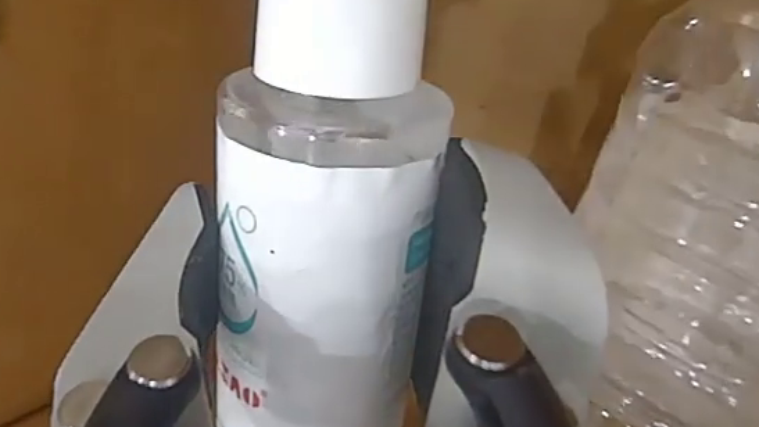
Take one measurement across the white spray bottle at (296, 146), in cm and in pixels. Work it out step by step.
Real size ≈ 3.5 cm
Edges: (218, 144), (443, 150)
Size in the image = √((443 − 218)² + (150 − 144)²) = 225 px
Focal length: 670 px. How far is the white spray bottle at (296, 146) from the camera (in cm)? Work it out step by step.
Distance from the camera = focal length × real size / size in the image = 670 × 3.5 / 225 = 10.4 cm
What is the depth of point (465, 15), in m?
0.19
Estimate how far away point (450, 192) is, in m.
0.11
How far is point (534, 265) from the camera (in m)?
0.10
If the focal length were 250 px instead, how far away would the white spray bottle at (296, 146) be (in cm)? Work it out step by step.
Distance from the camera = focal length × real size / size in the image = 250 × 3.5 / 225 = 3.9 cm
